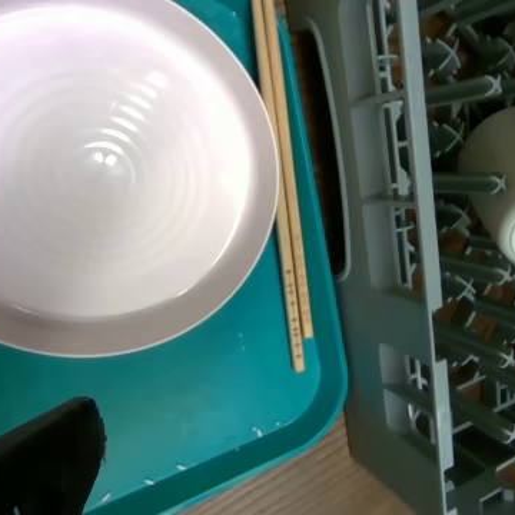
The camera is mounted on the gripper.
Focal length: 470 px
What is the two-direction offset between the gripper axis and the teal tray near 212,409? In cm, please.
The gripper should go 7.2 centimeters to the left and 14.4 centimeters down.

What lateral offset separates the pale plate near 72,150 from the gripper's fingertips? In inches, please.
Should be 5.1 inches to the left.

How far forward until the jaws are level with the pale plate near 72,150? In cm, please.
I'd say 16.6 centimeters.

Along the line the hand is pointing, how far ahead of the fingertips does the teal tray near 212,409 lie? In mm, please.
Something like 152 millimeters.

